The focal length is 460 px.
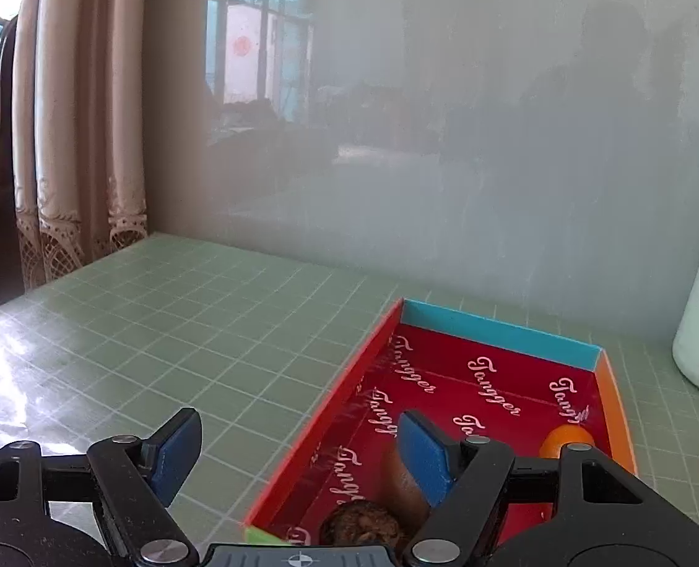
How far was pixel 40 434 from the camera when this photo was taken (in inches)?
9.24

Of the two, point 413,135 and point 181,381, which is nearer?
point 181,381

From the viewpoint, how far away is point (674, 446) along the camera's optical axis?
0.947ft

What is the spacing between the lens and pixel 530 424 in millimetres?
310

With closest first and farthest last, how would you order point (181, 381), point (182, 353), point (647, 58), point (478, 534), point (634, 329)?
point (478, 534) < point (181, 381) < point (182, 353) < point (647, 58) < point (634, 329)

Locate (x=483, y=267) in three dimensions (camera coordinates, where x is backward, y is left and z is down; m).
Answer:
(-0.529, -0.158, -0.020)

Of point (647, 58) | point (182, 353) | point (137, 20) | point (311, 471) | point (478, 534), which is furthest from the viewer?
point (137, 20)

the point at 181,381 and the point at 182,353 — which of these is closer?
the point at 181,381

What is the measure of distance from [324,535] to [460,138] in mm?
434

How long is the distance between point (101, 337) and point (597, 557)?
389 millimetres

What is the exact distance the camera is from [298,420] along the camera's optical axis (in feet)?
0.971

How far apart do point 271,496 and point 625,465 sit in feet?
0.608

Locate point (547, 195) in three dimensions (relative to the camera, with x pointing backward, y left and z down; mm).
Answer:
(-480, -223, -99)

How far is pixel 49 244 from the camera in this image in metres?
0.557

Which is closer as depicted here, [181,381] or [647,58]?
[181,381]

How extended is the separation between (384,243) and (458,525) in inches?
19.96

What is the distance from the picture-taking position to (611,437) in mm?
239

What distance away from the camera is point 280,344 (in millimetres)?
380

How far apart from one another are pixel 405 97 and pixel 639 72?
0.908ft

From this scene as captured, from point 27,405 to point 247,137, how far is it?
440mm

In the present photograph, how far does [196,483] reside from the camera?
9.06 inches

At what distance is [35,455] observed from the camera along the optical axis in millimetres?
75

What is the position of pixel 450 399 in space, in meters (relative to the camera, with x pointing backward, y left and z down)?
(-0.332, -0.076, 0.085)
